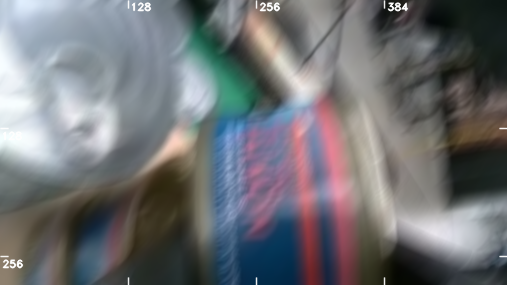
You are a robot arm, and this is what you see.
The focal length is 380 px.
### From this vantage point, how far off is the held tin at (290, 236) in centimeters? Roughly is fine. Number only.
8

